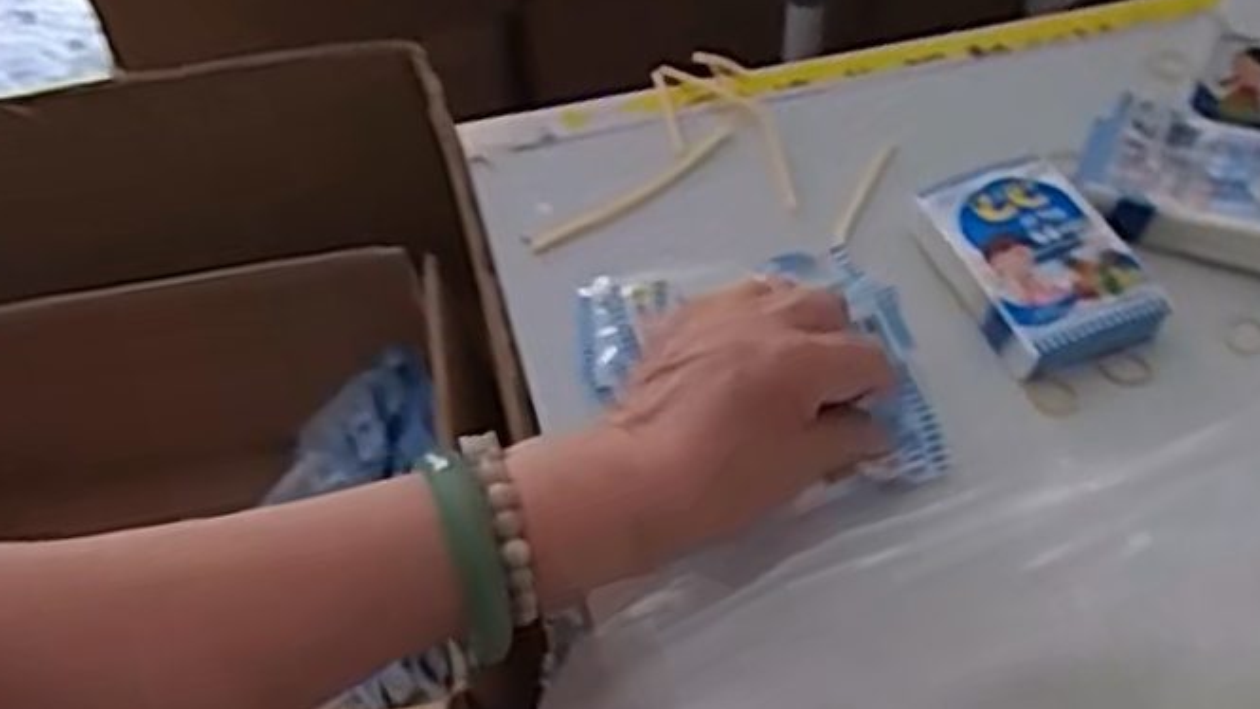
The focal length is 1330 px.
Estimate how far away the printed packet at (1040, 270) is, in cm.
58.2
